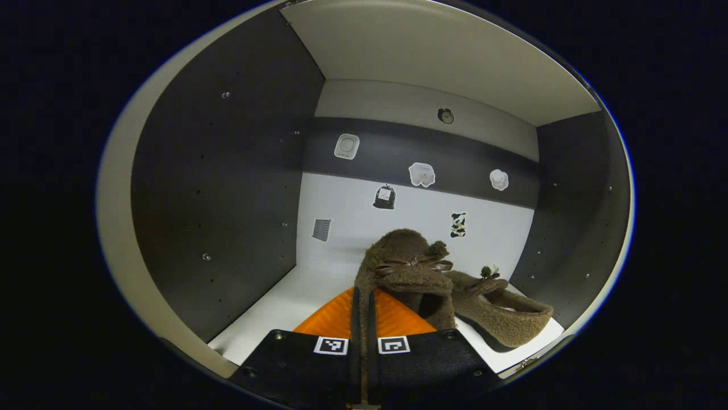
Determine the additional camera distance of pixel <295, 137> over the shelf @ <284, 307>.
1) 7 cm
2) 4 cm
2
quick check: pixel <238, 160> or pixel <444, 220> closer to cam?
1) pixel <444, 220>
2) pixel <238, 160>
2
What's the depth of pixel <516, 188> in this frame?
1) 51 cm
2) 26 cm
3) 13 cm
2
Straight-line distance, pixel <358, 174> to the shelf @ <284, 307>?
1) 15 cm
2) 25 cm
2
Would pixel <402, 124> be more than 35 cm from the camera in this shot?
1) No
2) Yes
1
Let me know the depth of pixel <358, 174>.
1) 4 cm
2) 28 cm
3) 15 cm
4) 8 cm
2
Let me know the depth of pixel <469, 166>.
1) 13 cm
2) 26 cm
2
